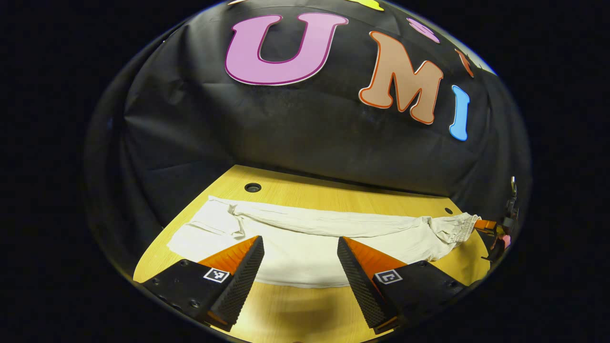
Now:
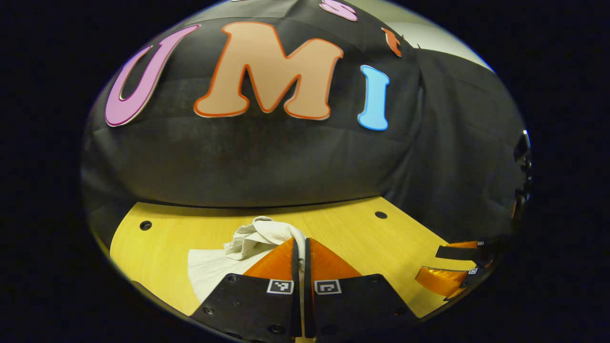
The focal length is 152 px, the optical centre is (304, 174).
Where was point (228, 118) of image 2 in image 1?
[377, 108]
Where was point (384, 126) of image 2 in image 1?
[464, 137]
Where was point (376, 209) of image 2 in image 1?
[445, 206]
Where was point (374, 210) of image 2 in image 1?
[444, 206]
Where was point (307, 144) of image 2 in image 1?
[419, 141]
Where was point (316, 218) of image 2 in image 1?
[407, 202]
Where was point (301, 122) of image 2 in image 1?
[416, 123]
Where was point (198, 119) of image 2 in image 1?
[353, 103]
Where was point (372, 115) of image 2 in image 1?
[458, 127]
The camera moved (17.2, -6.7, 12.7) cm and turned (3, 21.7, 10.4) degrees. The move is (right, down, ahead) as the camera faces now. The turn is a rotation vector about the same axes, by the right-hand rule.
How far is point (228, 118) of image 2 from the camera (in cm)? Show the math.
Match in image 1: (377, 108)
Lens distortion: too large to triangulate
Estimated depth: about 26.6 cm
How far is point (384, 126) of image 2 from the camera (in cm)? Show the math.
Match in image 1: (464, 137)
Lens distortion: too large to triangulate
Estimated depth: about 43.4 cm
